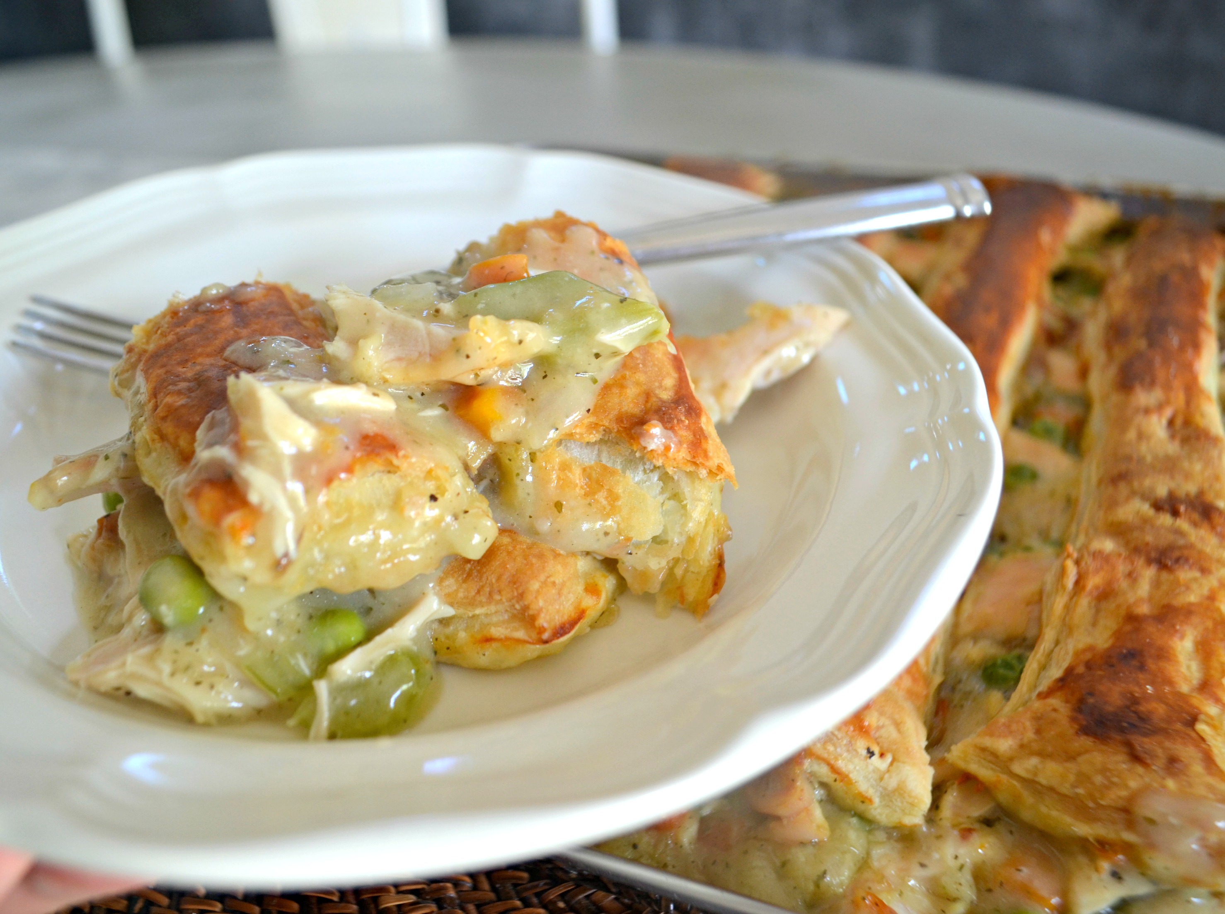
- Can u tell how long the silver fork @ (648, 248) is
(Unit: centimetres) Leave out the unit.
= 19.1
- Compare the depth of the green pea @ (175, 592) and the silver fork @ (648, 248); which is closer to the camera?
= green pea
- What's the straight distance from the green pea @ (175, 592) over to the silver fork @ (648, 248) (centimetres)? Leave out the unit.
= 12.0
